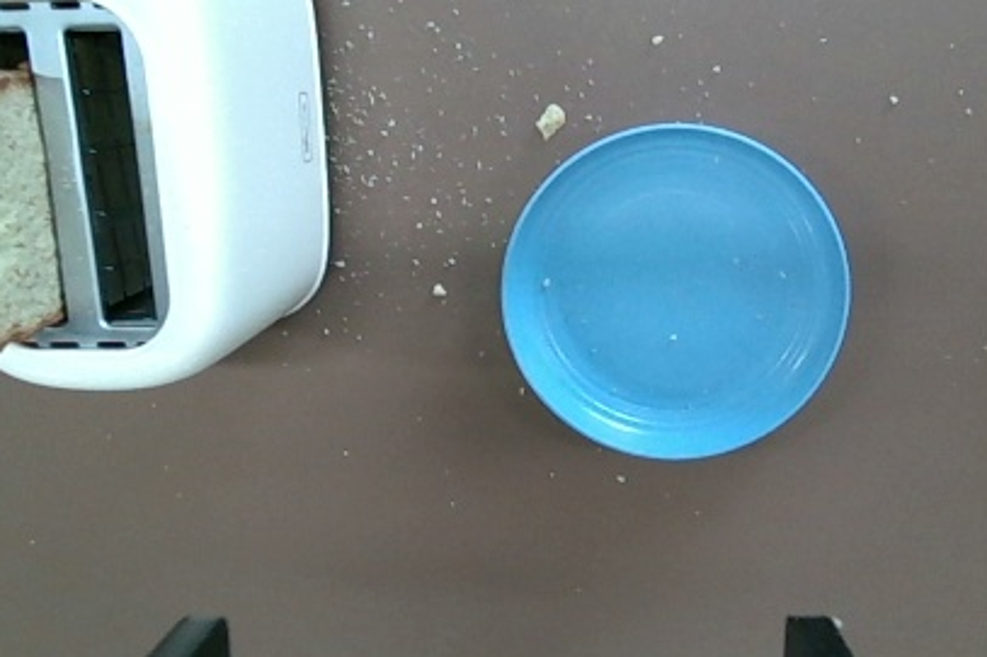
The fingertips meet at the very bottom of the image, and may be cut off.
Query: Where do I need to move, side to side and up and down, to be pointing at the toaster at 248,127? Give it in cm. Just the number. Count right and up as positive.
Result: -13.9, +11.0
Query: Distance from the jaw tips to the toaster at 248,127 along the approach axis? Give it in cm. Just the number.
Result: 27.8
